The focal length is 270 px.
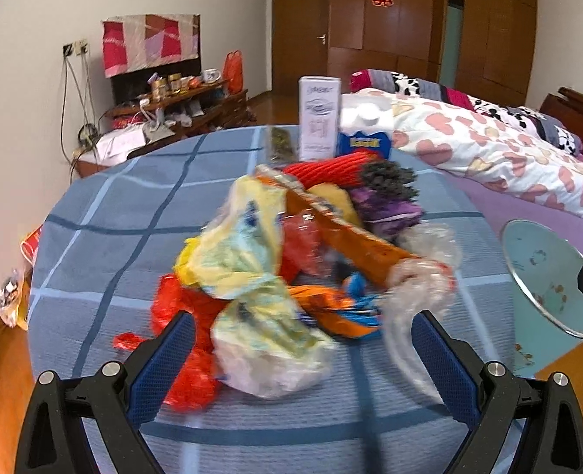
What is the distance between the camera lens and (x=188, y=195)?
337 mm

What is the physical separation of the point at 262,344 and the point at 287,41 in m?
4.146

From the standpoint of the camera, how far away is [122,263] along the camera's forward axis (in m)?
0.235

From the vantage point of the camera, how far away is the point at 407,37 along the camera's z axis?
89.89 inches

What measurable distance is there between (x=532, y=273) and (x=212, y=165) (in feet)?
1.906

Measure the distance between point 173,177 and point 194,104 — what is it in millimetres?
1526

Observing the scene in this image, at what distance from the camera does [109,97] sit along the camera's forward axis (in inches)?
46.31

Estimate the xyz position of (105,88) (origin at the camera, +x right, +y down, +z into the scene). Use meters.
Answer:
(-1.106, -0.870, 1.119)

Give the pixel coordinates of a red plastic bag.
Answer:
[205, 323]

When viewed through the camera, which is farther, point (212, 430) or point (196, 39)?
point (196, 39)

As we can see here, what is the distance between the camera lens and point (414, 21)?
6.942ft

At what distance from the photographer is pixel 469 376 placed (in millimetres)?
59

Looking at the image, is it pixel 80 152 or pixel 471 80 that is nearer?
pixel 80 152

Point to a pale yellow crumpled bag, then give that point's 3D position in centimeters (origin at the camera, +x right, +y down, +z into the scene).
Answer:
[256, 301], at (-1.9, 3.5, 14.4)

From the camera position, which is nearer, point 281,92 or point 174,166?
point 174,166

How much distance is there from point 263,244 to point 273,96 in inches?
157.93

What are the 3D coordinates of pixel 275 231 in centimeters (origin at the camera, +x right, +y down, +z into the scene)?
(-1.0, -0.3, 17.8)

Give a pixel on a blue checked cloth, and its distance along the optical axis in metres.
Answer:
[99, 213], 0.289 metres

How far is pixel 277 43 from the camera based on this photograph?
319.6 centimetres

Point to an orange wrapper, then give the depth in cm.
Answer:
(347, 240), 21.5 cm

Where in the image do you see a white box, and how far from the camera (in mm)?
[319, 124], 363 mm

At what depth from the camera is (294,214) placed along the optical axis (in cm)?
21.3
